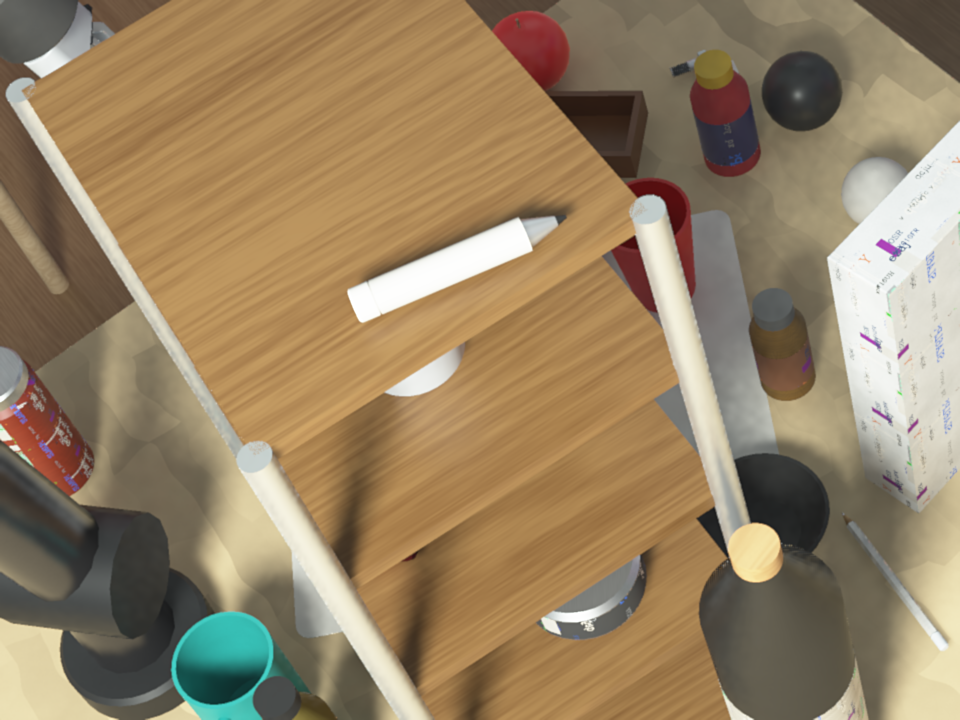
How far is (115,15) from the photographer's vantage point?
3208 millimetres

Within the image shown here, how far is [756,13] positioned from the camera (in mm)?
1896

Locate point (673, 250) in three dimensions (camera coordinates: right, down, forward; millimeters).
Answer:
(98, -55, 1104)

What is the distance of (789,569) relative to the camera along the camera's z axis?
1280mm

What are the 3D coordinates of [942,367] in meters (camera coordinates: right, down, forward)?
(0.316, 0.005, 1.487)

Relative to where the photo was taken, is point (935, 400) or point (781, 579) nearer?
point (781, 579)

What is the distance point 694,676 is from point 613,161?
1.547 ft

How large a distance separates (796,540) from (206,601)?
45.1cm

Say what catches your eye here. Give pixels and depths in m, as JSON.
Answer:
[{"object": "ball", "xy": [802, 91], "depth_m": 1.762}]

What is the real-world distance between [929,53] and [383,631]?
1730mm

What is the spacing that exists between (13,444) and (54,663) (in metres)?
0.17

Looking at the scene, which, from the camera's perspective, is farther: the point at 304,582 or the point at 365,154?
the point at 304,582

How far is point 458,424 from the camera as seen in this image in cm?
120.9

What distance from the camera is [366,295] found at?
42.21 inches

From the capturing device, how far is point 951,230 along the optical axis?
4.540ft

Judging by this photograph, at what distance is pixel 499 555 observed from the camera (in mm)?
1320

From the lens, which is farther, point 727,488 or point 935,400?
point 935,400

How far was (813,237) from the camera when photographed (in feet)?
5.75
